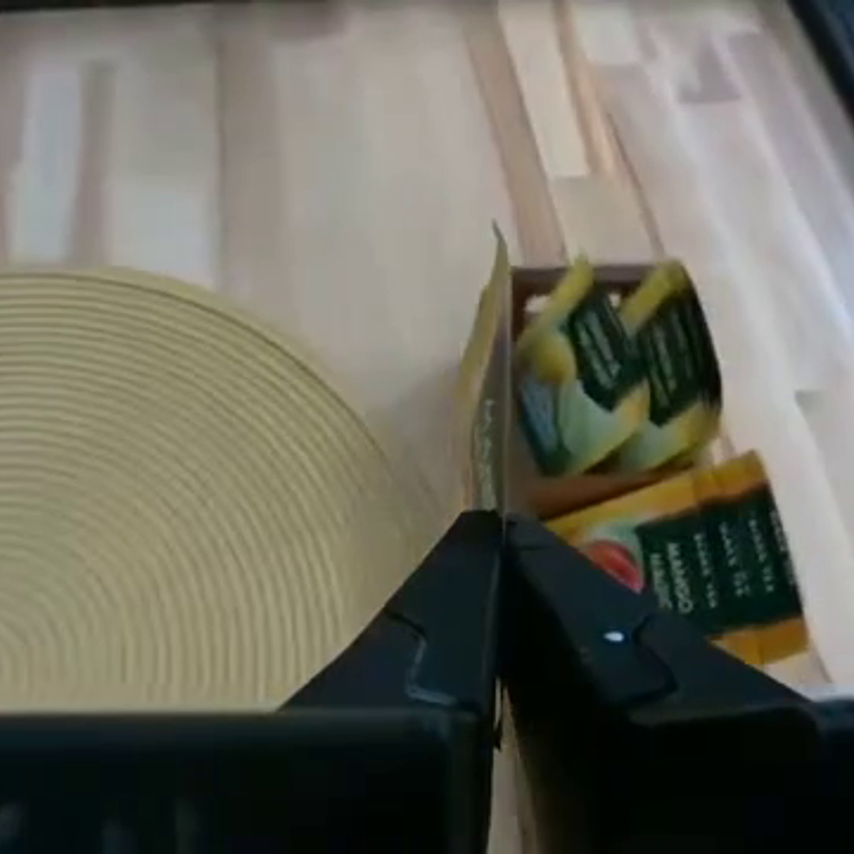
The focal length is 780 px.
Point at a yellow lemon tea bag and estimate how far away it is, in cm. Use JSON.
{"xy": [580, 380], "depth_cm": 28.5}
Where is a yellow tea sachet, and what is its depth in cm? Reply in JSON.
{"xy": [682, 537], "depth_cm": 25.8}
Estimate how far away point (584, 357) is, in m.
0.283
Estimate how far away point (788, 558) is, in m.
0.239
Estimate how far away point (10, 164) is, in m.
0.383
